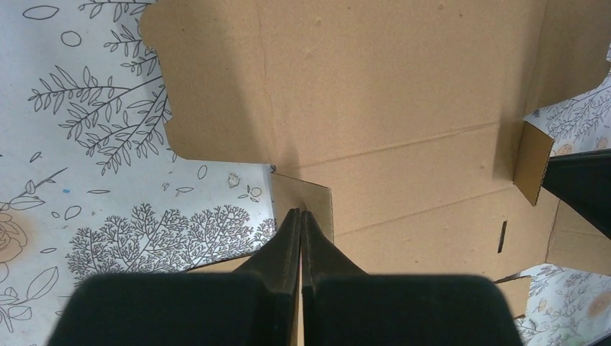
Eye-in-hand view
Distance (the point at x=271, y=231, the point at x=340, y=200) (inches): 1.7
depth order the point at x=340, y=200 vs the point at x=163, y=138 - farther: point at x=340, y=200
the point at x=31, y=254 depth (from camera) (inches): 5.5
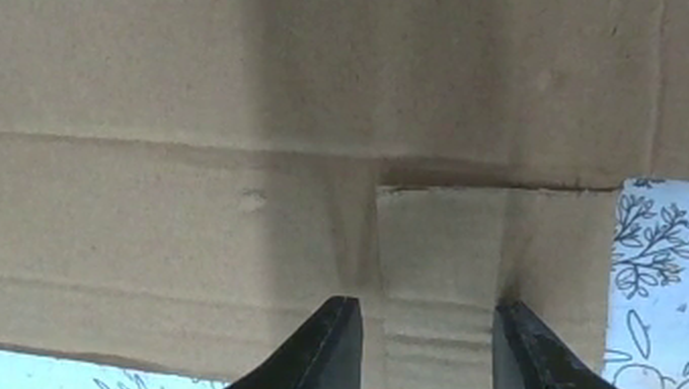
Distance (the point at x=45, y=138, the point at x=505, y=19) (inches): 3.4
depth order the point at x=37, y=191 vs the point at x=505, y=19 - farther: point at x=37, y=191
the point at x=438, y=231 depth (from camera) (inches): 5.8
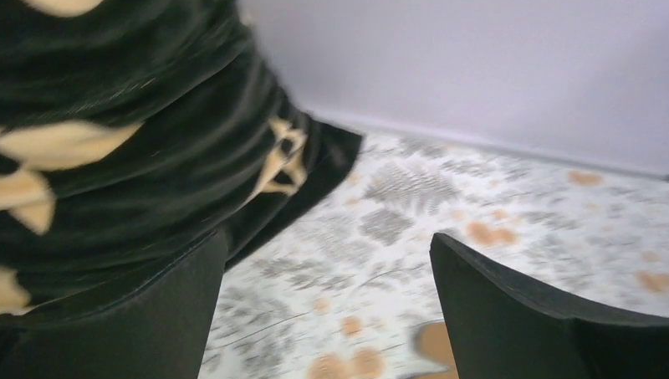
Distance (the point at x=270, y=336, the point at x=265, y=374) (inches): 1.3
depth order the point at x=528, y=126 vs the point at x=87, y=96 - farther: point at x=528, y=126
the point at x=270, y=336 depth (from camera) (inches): 13.3
